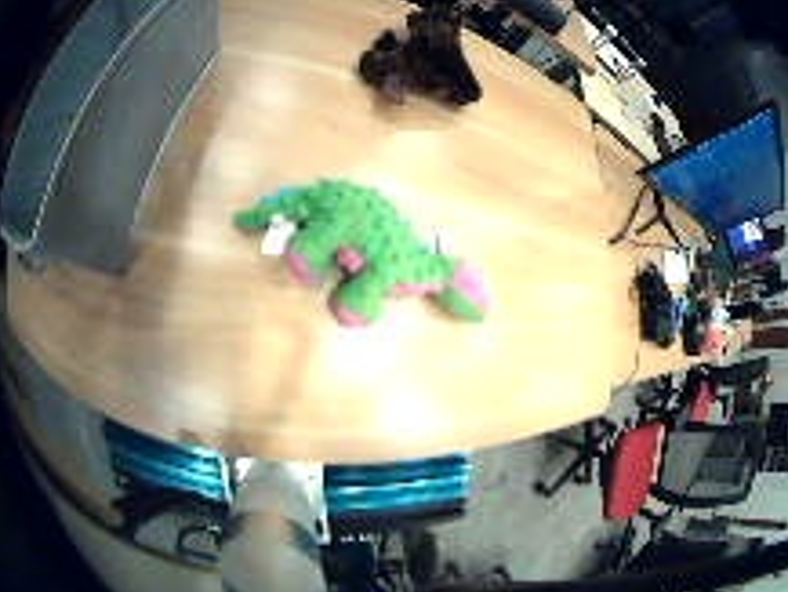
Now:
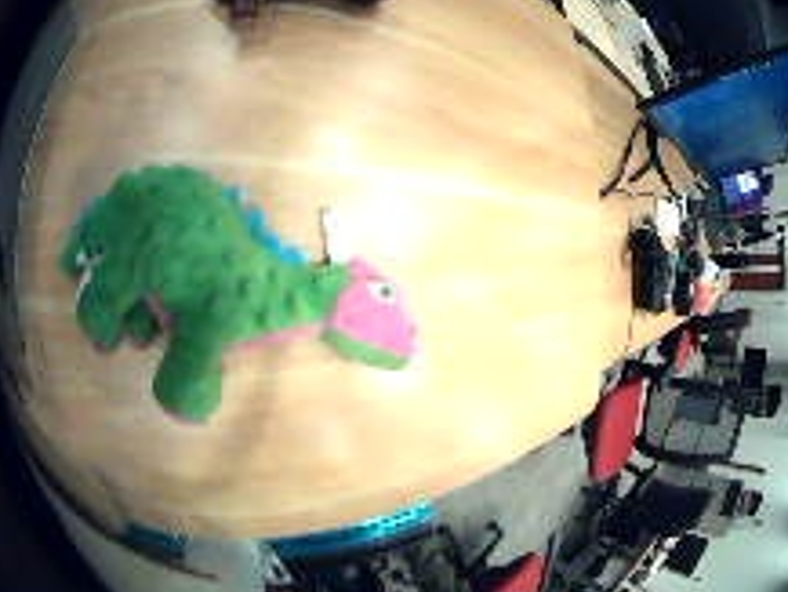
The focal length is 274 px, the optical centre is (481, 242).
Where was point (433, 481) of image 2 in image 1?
[481, 434]
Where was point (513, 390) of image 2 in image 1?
[543, 372]
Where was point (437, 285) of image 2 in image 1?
[497, 284]
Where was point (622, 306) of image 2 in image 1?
[629, 335]
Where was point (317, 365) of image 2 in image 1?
[423, 321]
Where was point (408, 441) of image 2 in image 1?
[469, 392]
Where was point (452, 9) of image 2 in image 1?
[506, 106]
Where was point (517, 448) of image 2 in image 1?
[549, 421]
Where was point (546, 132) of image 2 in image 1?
[568, 193]
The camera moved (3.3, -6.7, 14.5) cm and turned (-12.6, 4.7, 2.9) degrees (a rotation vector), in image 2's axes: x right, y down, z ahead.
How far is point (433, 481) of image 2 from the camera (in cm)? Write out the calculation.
In image 1: (481, 434)
Lens distortion: too large to triangulate
Depth by eye ≈ 22.5 cm
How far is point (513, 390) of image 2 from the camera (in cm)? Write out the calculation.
In image 1: (543, 372)
Lens distortion: too large to triangulate
Depth by eye ≈ 29.8 cm
